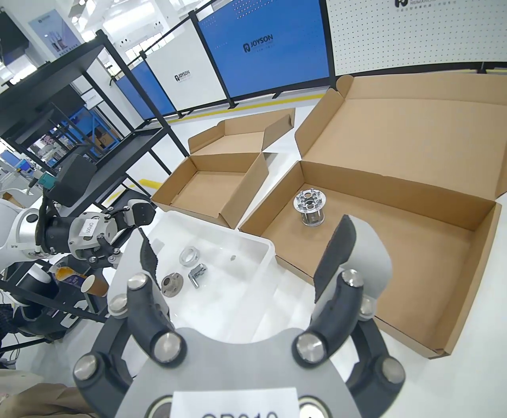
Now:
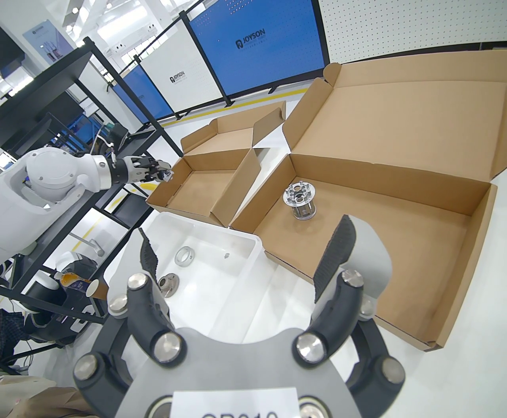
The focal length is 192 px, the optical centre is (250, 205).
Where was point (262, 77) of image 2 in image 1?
[267, 82]
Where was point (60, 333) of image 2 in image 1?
[50, 327]
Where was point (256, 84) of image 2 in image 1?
[261, 88]
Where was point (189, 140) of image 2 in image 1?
[196, 140]
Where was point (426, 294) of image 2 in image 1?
[431, 304]
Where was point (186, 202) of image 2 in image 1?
[192, 201]
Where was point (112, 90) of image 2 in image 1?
[115, 84]
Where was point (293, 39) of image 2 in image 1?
[300, 46]
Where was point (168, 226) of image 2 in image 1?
[174, 225]
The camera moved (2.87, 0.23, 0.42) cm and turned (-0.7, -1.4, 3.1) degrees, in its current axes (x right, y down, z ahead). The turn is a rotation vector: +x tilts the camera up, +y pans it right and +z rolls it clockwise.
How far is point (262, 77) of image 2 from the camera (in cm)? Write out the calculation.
Match in image 1: (267, 82)
Lens distortion: small
Corrected for the turn = (267, 82) rotated by (0.7, 1.4, -3.1) degrees = (265, 78)
Shift in x = 265 - 262 = 3 px, too small to triangulate
Depth by eye ≈ 186.0 cm
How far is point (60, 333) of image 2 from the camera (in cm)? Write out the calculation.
Match in image 1: (50, 327)
Lens distortion: too large to triangulate
Depth by eye ≈ 96.4 cm
